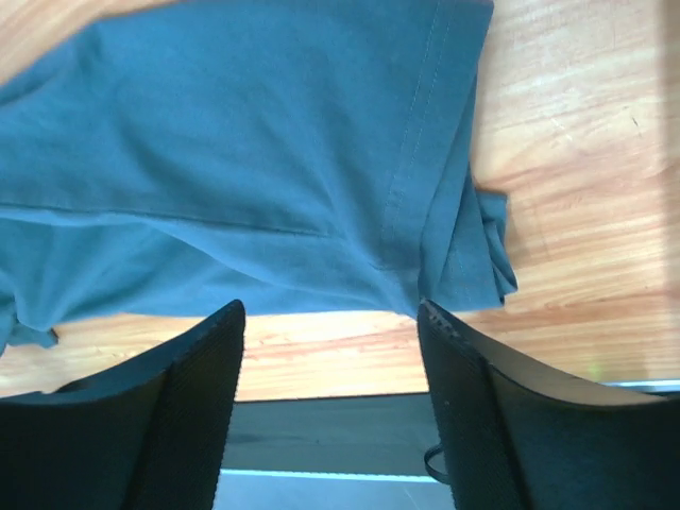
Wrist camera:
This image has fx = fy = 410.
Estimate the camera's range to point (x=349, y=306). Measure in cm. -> 26.4 cm
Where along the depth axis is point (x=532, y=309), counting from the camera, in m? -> 0.254 m
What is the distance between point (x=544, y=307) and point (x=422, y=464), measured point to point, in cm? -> 21.4 cm
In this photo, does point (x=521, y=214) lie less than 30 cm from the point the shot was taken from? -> Yes
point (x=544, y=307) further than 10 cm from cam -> Yes
